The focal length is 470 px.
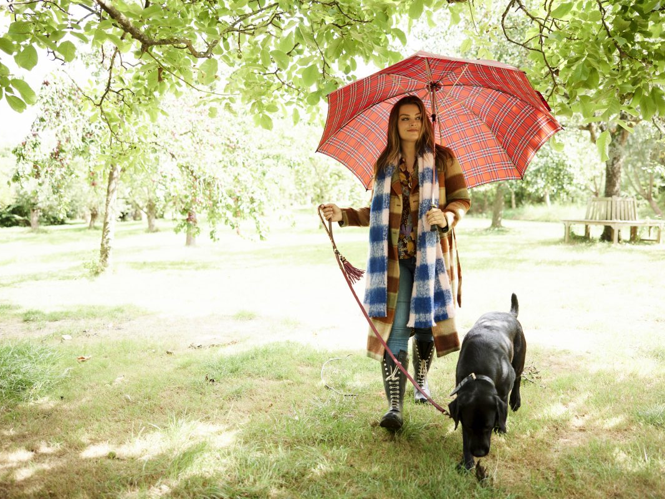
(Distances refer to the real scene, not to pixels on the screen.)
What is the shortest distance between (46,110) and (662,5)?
9.86m

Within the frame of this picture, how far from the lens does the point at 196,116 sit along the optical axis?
1100 cm

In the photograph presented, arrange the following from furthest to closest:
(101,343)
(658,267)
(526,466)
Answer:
(658,267), (101,343), (526,466)

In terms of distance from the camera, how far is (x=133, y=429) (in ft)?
11.2

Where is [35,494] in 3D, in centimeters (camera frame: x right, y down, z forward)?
(-167, 138, 267)

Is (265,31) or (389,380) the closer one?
(389,380)

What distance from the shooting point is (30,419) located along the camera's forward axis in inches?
143

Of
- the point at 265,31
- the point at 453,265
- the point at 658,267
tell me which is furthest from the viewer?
the point at 658,267

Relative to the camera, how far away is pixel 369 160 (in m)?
3.69

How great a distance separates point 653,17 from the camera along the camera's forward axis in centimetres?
307

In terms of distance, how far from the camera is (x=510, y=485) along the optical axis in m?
2.66

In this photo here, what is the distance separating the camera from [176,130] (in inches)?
426

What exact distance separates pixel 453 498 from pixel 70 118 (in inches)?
380

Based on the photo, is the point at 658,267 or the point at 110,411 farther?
the point at 658,267

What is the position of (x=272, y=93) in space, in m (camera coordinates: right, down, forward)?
(-0.59, -1.55, 4.71)

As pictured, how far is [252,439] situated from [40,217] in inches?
1942

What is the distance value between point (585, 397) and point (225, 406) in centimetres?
287

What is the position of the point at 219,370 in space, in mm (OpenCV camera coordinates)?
(-1094, 1169, 4599)

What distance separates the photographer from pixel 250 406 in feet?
12.4

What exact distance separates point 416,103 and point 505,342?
1.70m

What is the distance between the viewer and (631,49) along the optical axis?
3.32m

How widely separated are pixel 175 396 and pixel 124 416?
0.46 m

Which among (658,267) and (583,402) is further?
(658,267)
